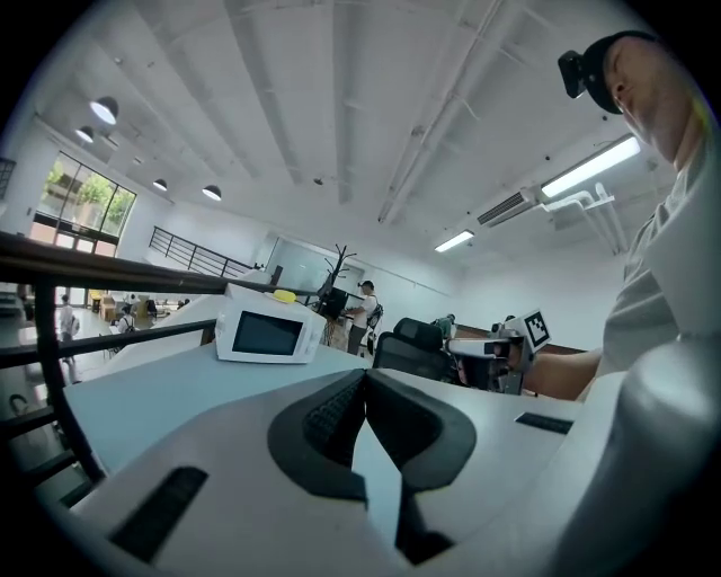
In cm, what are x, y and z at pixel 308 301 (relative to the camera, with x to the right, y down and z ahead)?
(-86.0, 23.5, 264.3)

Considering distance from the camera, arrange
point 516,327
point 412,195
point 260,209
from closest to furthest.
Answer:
point 516,327 → point 412,195 → point 260,209

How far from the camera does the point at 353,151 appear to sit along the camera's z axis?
2.56 meters

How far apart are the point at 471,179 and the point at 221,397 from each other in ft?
10.83

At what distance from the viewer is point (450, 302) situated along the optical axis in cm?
442.9

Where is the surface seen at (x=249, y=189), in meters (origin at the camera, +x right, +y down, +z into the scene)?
(-3.403, -2.940, 4.198)

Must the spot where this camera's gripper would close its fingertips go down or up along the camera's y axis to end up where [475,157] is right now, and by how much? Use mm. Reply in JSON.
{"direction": "up", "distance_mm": 1781}

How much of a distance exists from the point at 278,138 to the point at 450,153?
313.9 centimetres

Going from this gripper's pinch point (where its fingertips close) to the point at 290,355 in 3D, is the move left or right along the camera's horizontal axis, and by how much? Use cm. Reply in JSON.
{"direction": "left", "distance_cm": 31.7}

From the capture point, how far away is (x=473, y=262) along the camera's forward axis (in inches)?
160.14

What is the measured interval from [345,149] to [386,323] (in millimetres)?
4006

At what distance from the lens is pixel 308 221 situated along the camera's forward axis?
14.458ft

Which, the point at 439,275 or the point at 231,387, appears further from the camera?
the point at 439,275

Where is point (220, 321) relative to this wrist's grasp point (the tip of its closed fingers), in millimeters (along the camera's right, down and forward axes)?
(-515, 72, 390)

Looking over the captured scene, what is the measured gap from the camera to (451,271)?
14.724ft

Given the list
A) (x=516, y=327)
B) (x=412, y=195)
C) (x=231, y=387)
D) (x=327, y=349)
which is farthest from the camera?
(x=412, y=195)

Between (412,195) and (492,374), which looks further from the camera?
(412,195)

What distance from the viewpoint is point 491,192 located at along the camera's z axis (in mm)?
2053

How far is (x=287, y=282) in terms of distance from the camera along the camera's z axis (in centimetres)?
525.5

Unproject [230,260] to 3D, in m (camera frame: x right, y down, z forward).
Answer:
(-3.651, -0.720, 4.017)

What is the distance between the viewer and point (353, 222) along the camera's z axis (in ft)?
14.71

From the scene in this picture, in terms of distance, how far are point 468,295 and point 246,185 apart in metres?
7.18

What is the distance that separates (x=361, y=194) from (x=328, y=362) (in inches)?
154.57

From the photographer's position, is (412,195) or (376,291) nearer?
(412,195)

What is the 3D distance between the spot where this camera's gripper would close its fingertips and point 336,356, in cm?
104.9

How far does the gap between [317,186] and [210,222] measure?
11.785 feet

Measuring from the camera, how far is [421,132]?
1.64 metres
